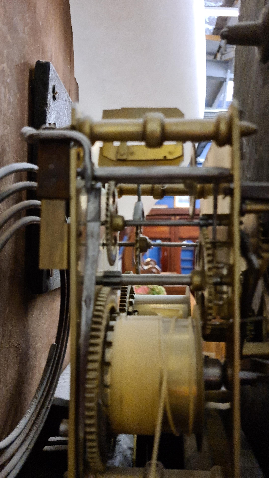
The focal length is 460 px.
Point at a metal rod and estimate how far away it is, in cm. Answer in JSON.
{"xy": [164, 130], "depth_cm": 17.8}
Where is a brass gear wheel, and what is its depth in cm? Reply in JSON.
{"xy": [96, 385], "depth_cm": 17.3}
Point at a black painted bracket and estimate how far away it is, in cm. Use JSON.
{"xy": [42, 116], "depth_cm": 24.3}
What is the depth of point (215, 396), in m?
0.18
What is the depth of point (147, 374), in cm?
18.3
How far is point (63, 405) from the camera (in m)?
0.25
